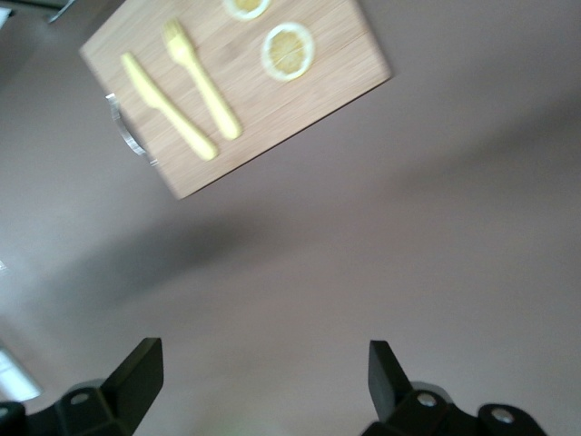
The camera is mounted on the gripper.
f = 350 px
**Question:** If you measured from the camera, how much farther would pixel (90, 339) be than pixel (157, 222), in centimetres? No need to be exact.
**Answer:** Something like 18 cm.

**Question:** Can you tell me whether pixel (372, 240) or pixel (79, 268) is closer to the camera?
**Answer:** Pixel (372, 240) is in front.

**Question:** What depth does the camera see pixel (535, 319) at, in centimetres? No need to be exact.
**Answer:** It's about 46 cm away.

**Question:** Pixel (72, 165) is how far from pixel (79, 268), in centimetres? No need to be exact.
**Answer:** Around 21 cm.

